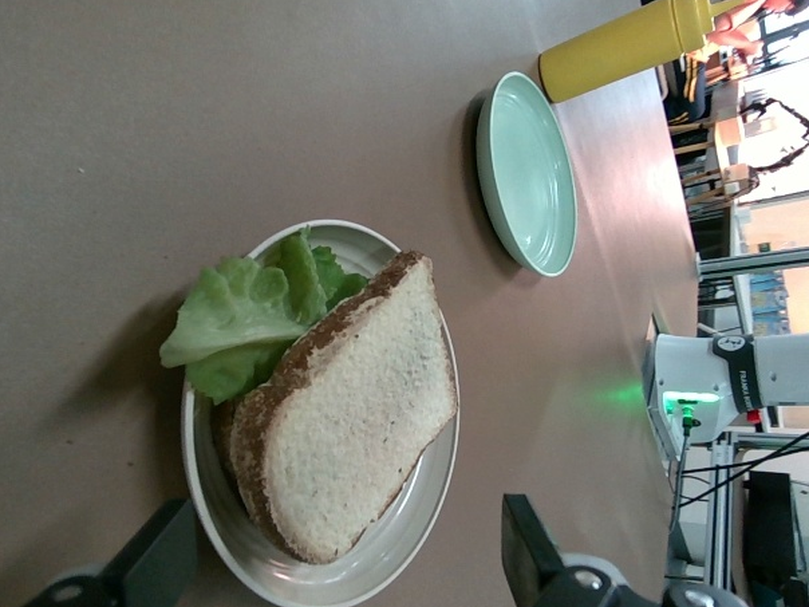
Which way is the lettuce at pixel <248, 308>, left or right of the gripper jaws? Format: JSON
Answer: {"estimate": "left"}
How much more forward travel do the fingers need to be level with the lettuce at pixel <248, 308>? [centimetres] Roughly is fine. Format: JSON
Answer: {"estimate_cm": 6}
